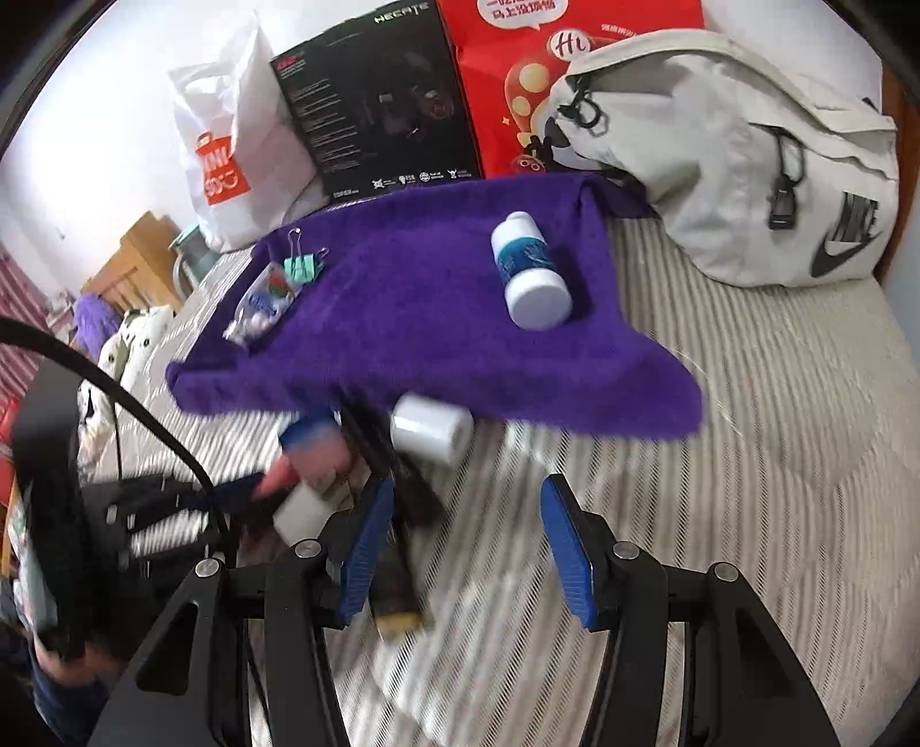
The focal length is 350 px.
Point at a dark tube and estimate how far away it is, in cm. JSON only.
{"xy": [397, 581], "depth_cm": 14.1}
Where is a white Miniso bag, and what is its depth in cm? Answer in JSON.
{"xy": [229, 143], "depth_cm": 26.6}
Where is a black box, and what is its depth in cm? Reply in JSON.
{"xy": [374, 97], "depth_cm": 26.7}
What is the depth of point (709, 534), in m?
0.126
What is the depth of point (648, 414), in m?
0.153
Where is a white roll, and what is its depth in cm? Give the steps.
Position in the image: (432, 428)
Opposite edges: (390, 419), (469, 442)
Span in pixels = √((469 − 390)² + (442 − 419)²) = 82 px
Real span ≈ 4.0 cm
Distance from the camera = focal length × real span ÷ span in pixels = 350 × 4.0 ÷ 82 = 17.1 cm
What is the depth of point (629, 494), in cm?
14.8
